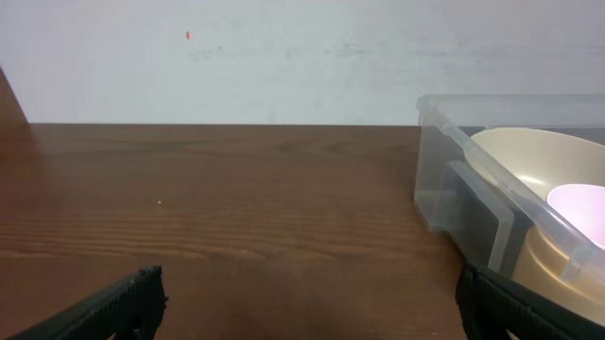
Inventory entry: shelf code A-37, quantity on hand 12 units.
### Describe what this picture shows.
A dark brown wooden surface against a pale wall, with a clear plastic bin holding cream and pink rounded items on the right and two black gripper fingers at the bottom corners.

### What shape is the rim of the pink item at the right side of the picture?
Rounded

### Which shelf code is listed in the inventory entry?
A-37

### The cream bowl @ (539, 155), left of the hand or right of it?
Right.

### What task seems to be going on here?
It isn't clear, as the open gripper is holding nothing in view.

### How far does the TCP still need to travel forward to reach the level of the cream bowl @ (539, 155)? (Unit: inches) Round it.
Approx. 10 inches.

